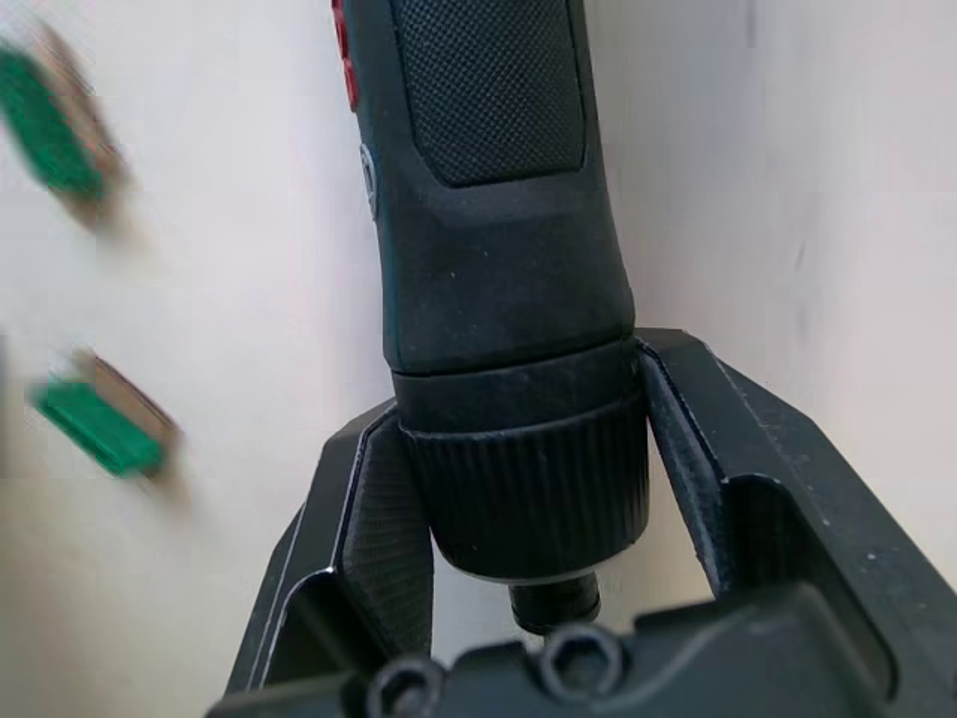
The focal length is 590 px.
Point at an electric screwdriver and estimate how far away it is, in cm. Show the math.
Position in the image: (510, 307)
Edges: (385, 324), (629, 288)
Span in the image = sqrt((629 - 385)**2 + (324 - 288)**2) = 247 px
Actual span ~ 3.3 cm
Distance = focal length * actual span / span in the image = 590 * 3.3 / 247 = 7.9 cm
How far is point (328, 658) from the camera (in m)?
0.062
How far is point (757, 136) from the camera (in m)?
0.108
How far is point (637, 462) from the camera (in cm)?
8.3
